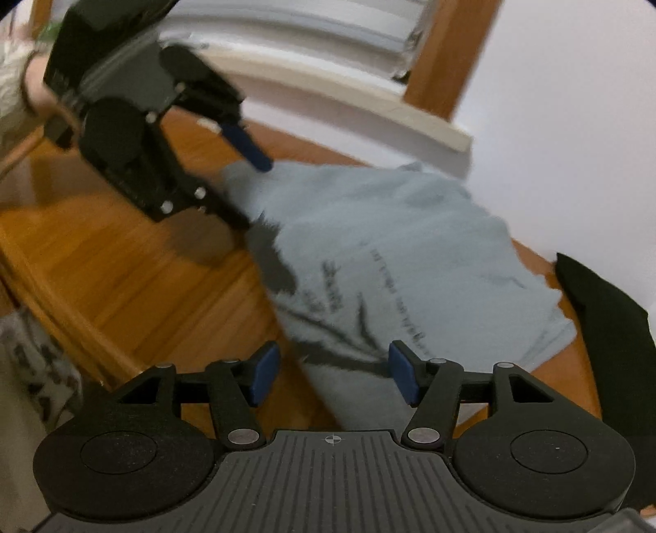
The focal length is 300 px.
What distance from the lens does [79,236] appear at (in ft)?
0.64

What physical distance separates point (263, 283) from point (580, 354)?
0.35 m

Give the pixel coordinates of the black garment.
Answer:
(607, 336)

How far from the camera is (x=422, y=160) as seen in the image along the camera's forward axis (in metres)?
0.42

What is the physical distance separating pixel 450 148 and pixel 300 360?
38.1 centimetres

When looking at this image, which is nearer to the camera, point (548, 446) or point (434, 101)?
point (548, 446)

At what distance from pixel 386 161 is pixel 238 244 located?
29.8cm

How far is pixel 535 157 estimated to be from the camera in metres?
0.36

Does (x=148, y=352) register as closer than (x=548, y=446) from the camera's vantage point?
No

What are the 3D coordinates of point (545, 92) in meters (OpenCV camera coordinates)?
(0.316, -0.265, 0.292)

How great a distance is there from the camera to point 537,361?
22.3cm

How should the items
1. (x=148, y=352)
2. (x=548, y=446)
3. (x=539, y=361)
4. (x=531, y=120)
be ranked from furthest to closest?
(x=531, y=120)
(x=539, y=361)
(x=148, y=352)
(x=548, y=446)

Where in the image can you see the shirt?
(410, 254)

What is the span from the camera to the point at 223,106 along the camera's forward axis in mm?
179

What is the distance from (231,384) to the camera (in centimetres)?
7.9

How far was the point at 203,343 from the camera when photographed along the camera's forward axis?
0.17 meters

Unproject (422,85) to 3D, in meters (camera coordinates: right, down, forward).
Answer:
(0.133, -0.264, 0.349)

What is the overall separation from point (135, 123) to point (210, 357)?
0.14 metres

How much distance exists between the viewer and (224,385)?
78mm

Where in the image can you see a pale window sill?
[369, 103]
